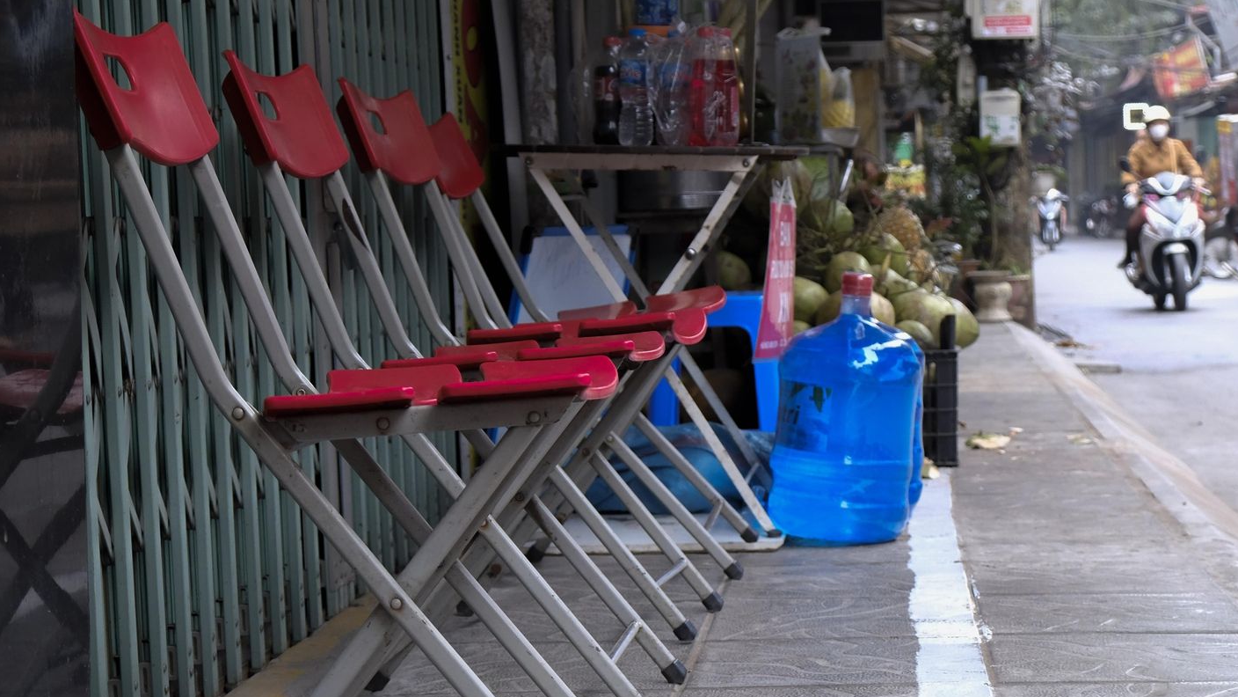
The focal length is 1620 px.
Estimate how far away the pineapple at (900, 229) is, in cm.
793.4
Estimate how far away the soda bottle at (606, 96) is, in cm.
500.8
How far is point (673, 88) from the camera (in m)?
4.977
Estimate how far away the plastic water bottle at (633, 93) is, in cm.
495.7
